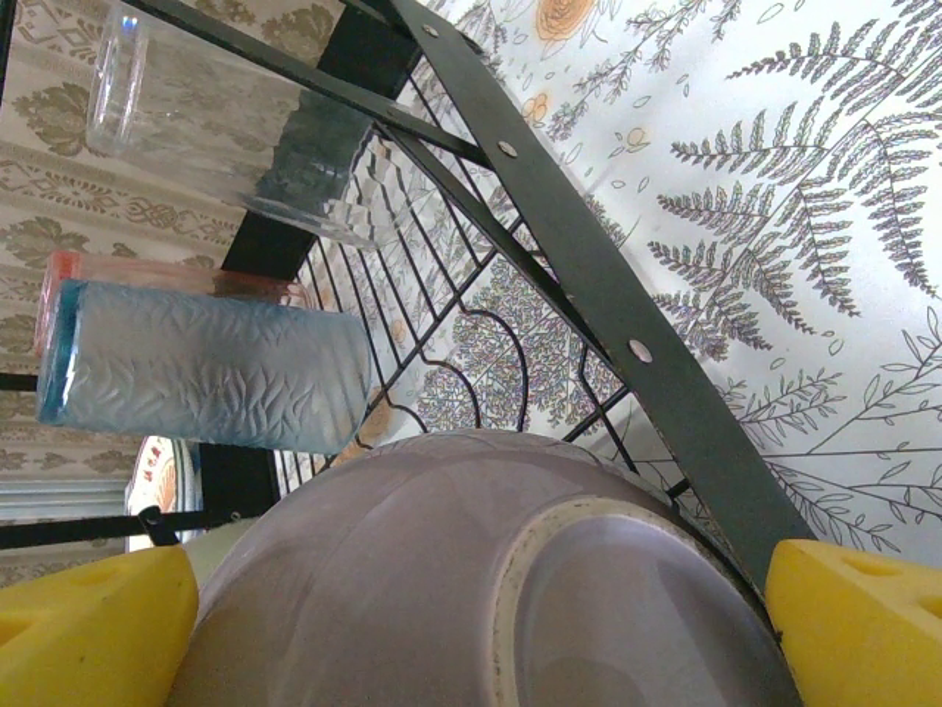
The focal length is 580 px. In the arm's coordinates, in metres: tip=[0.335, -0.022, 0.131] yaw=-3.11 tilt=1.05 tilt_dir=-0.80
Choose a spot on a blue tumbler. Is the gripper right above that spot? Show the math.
Blue tumbler: at (139, 360)
Going straight down, the gripper lands at: (482, 572)
Offset right in the picture ≈ -0.202 m
Offset up in the picture ≈ 0.072 m
Picture right, in the arm's axes = (cos(yaw), sin(yaw)) = (cos(-3.11), sin(-3.11)) = (-1.000, -0.032)
Picture up, in the arm's axes = (-sin(yaw), cos(yaw)) = (0.032, -1.000)
Move = offset right · picture right + offset up · picture up = -0.202 · (-1.000, -0.032) + 0.072 · (0.032, -1.000) = (0.204, -0.066) m
Target = tip + move = (0.335, -0.022) + (0.204, -0.066) = (0.539, -0.088) m
Distance to move = √(0.204² + (-0.066)²) = 0.214 m
Lined up (within 0.02 m)? 0.214 ≥ 0.02, so no
